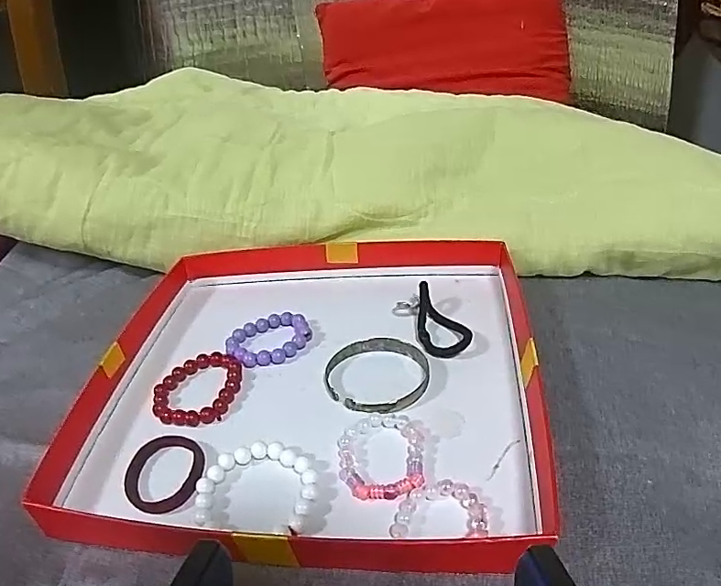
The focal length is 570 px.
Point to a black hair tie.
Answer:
(441, 327)

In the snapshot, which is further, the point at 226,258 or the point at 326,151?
the point at 326,151

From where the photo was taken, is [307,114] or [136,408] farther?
[307,114]

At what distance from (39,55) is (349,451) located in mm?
915

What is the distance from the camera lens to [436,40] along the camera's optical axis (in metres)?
0.851

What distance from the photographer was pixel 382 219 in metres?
0.463

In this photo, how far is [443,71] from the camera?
85.1 cm

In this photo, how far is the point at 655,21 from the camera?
79.3 centimetres

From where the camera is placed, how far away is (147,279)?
49.0 centimetres

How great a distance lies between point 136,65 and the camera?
1013mm

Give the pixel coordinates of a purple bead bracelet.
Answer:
[269, 341]

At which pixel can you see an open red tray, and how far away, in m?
(267, 550), 0.225 m

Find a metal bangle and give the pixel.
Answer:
(377, 376)

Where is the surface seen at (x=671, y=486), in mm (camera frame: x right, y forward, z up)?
(166, 252, -96)

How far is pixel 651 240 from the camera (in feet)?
1.362

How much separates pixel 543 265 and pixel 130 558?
35.9 cm

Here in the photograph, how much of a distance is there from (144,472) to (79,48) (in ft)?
3.069

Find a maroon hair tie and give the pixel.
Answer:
(161, 477)

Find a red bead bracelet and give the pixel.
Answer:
[196,390]

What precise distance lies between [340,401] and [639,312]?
9.54 inches

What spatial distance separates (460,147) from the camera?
500 millimetres

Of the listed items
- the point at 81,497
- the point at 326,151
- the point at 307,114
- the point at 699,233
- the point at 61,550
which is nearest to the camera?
the point at 61,550

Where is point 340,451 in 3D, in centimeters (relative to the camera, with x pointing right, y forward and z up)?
(-1.1, 28.7, -8.3)
